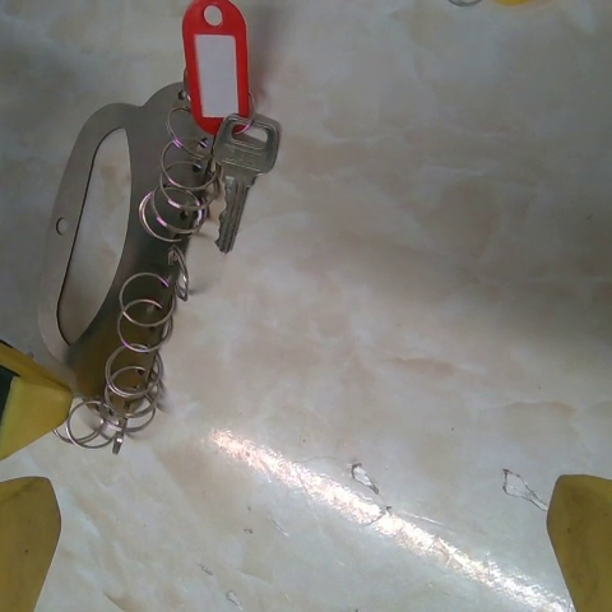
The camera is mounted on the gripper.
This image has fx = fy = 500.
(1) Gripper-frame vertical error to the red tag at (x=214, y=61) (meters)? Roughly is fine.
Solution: It's 0.08m up in the gripper's frame.
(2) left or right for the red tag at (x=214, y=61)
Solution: left
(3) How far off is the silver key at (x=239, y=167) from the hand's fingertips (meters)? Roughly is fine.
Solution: Around 0.14m to the silver key at (x=239, y=167).
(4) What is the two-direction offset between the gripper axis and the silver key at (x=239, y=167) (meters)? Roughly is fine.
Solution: Go 0.02m left and 0.04m up.
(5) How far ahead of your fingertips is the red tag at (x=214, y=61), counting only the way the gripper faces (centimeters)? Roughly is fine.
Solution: 13cm more.
